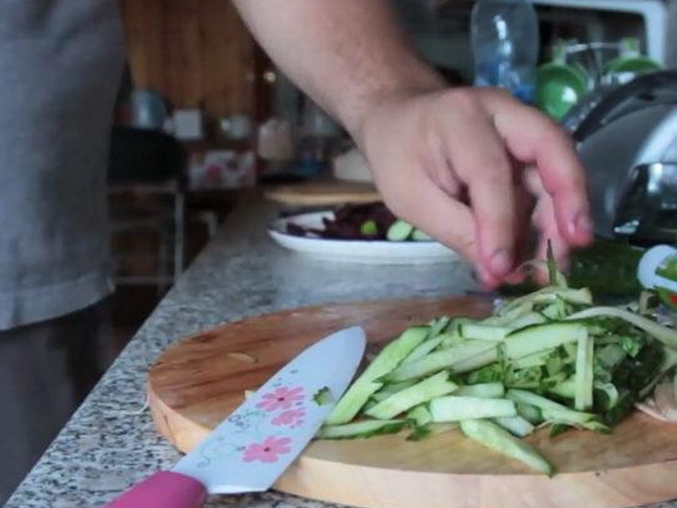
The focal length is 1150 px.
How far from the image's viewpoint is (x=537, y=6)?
2857 millimetres

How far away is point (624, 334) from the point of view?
26.3 inches

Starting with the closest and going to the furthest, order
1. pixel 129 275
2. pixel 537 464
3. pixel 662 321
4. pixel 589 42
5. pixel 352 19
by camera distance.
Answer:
pixel 537 464, pixel 662 321, pixel 352 19, pixel 589 42, pixel 129 275

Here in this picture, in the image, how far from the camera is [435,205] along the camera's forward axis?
83 centimetres

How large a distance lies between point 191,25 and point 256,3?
4.66m

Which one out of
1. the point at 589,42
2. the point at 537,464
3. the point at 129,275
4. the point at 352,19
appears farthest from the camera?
the point at 129,275

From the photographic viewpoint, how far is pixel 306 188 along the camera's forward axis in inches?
72.9

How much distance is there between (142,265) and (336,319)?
451 centimetres

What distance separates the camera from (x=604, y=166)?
1.22m

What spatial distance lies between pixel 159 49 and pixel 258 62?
478 mm

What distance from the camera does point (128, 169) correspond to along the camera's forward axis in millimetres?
4284

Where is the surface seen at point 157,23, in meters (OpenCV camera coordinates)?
(-0.87, -1.11, 5.56)

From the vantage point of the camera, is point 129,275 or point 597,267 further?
point 129,275

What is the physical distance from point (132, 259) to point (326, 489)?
4832mm

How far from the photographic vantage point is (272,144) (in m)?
3.64

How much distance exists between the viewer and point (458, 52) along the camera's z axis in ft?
12.4

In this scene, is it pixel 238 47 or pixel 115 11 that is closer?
pixel 115 11

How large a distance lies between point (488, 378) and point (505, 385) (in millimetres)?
14

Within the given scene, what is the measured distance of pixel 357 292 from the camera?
1.10m

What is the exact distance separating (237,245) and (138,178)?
2977 millimetres

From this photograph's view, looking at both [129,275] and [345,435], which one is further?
[129,275]

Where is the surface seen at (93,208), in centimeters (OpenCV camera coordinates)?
(-22, -4, 104)

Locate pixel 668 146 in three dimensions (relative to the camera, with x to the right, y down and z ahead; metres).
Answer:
(0.33, -0.11, 1.16)
